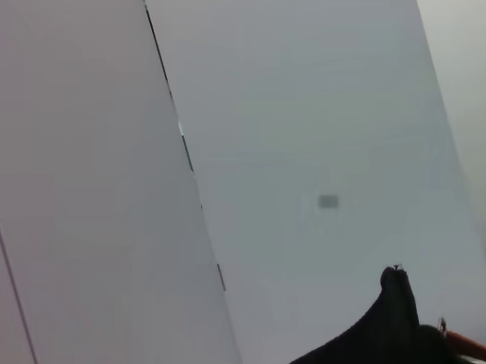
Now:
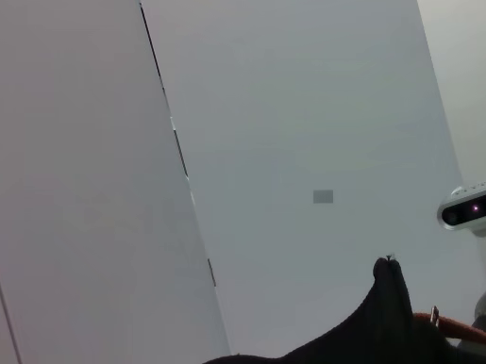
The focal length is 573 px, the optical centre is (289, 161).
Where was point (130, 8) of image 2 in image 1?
[138, 17]
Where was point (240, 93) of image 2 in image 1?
[246, 99]
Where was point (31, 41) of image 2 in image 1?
[42, 53]
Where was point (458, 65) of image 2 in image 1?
[466, 64]
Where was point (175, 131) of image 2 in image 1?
[182, 136]
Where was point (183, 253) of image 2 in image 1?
[192, 256]
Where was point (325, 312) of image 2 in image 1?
[332, 314]
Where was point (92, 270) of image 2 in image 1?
[103, 275]
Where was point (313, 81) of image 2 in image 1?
[318, 86]
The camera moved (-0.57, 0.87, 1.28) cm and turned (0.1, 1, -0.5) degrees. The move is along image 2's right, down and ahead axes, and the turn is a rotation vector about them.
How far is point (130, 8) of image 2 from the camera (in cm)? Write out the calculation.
Match in image 1: (138, 17)
Lens distortion: small
Without the rotation = (138, 17) rotated by (-0.1, -1, 0.5) degrees = (129, 16)
Parallax in y = 16 − 8 = 8 px, too small to triangulate
Estimated depth ≈ 84.3 cm
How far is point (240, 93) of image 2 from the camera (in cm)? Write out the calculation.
Match in image 1: (246, 99)
Lens distortion: small
Without the rotation = (246, 99) rotated by (-0.1, -1, 0.5) degrees = (236, 100)
Parallax in y = 100 − 93 = 7 px, too small to triangulate
Estimated depth ≈ 86.9 cm
